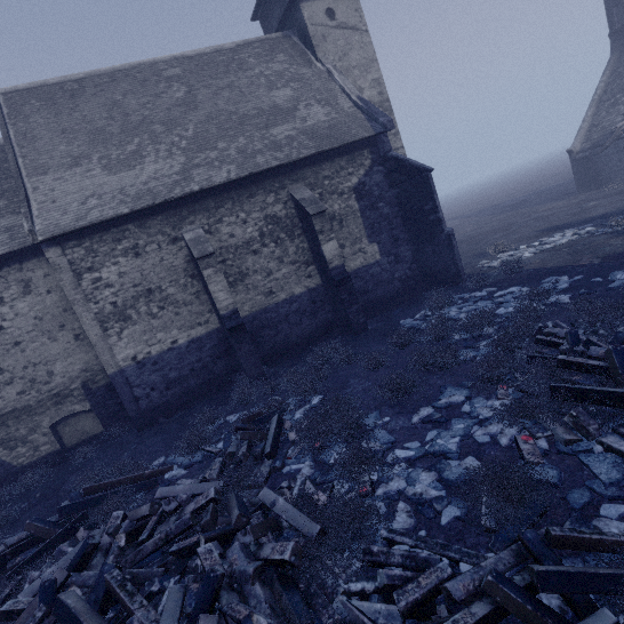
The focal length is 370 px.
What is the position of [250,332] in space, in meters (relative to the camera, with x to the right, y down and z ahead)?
(-2.31, 0.77, 13.71)

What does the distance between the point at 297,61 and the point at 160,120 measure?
22.8 feet

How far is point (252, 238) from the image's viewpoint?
44.6 ft

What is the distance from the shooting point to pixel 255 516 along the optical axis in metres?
5.40

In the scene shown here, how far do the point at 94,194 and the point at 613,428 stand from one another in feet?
47.2

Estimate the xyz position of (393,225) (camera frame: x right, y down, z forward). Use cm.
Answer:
(346, -364, 1569)

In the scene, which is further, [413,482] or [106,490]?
[106,490]

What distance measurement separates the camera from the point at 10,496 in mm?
11160

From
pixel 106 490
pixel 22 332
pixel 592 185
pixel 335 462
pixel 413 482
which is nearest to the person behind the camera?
pixel 413 482

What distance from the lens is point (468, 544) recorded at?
4.27 m

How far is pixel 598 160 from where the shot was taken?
1015 inches

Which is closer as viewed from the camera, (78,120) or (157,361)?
(157,361)

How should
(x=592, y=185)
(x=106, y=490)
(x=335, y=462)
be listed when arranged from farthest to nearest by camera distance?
1. (x=592, y=185)
2. (x=106, y=490)
3. (x=335, y=462)

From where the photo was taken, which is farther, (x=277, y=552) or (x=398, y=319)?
(x=398, y=319)

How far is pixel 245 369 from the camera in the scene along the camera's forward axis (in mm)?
12549

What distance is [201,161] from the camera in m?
13.2

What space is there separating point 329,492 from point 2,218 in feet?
43.9

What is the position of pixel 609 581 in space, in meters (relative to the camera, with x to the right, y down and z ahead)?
(2.53, 2.29, 3.11)

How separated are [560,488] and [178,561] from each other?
5.34 metres

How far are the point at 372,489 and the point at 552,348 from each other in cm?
463

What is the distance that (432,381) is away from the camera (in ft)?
27.4

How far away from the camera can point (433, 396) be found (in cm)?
773

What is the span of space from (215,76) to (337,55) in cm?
570
